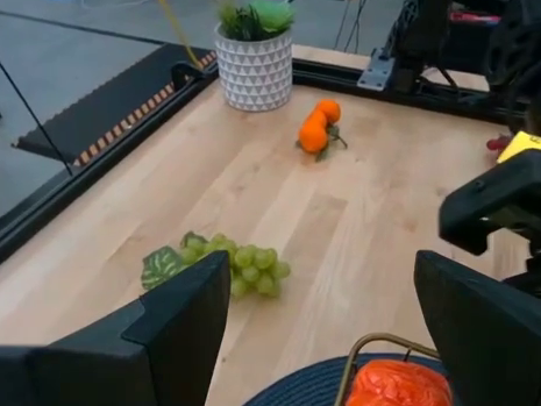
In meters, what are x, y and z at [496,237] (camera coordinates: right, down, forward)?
(0.281, 0.043, 0.453)

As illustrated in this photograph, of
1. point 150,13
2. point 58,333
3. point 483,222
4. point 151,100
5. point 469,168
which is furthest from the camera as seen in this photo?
point 150,13

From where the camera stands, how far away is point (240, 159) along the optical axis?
58.7 centimetres

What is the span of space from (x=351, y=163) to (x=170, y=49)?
2856 mm

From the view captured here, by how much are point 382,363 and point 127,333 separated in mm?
198

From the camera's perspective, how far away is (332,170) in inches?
22.05

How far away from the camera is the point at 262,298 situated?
1.347 feet

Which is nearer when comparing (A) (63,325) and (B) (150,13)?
(A) (63,325)

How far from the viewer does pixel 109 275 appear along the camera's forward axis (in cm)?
44.2

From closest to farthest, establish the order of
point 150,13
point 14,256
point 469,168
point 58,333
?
point 58,333, point 14,256, point 469,168, point 150,13

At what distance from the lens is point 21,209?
178.8 cm

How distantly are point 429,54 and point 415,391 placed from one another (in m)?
0.591

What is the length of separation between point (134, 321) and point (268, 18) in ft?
2.033

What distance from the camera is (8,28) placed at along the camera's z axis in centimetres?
346.2

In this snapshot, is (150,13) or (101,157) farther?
(150,13)

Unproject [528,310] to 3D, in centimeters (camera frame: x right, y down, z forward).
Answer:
(4.7, 2.0, 6.6)

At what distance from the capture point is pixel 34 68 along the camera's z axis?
2.870 meters

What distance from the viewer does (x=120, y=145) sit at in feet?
1.946

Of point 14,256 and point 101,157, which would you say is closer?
point 14,256

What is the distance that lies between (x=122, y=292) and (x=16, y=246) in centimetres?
16.3

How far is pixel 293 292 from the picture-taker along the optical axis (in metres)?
0.415

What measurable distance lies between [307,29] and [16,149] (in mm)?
2311

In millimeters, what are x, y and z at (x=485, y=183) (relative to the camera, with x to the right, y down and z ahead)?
(89, -8, 151)
